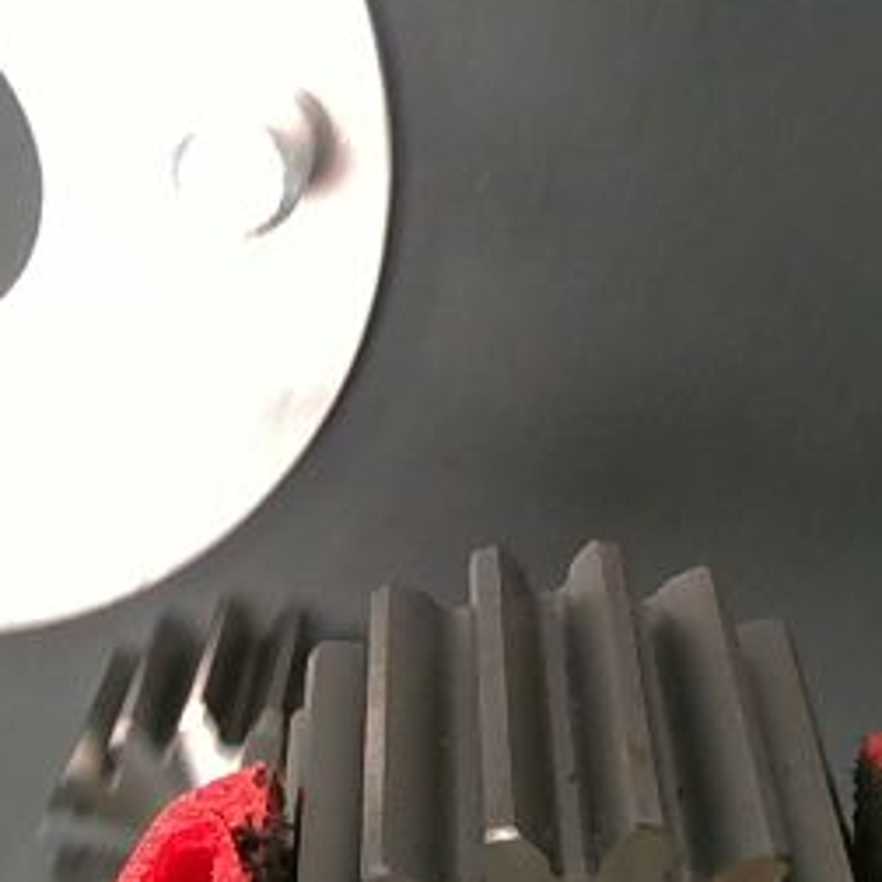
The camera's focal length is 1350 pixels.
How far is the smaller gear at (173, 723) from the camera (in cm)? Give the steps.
Real size: about 4.5 cm
Edges: (46, 822), (304, 623)
Size in pixels = sqrt((304 - 46)^2 + (822 - 623)^2) = 326 px
Depth = focal length * real size / size in pixels = 1350 * 4.5 / 326 = 18.6 cm
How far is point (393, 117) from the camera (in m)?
0.17
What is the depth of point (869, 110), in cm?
17.2
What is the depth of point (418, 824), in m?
0.08
